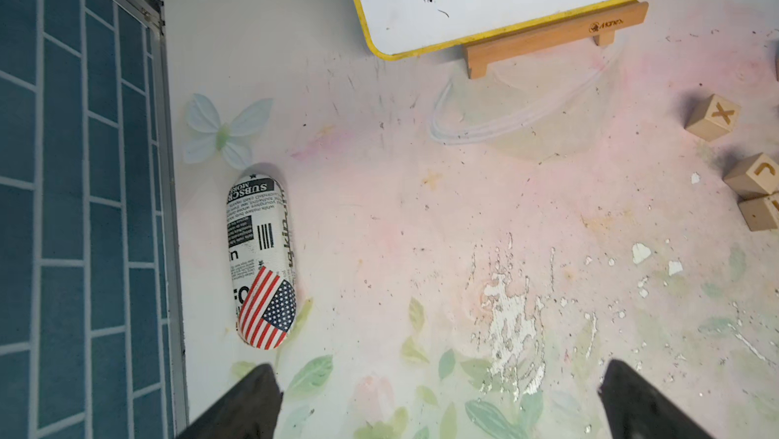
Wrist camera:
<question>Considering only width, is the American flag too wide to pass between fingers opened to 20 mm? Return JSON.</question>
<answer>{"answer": true}</answer>
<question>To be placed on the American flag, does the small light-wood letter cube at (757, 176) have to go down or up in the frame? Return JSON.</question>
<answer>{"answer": "down"}</answer>
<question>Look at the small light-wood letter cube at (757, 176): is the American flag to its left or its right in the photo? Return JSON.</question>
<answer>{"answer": "left"}</answer>
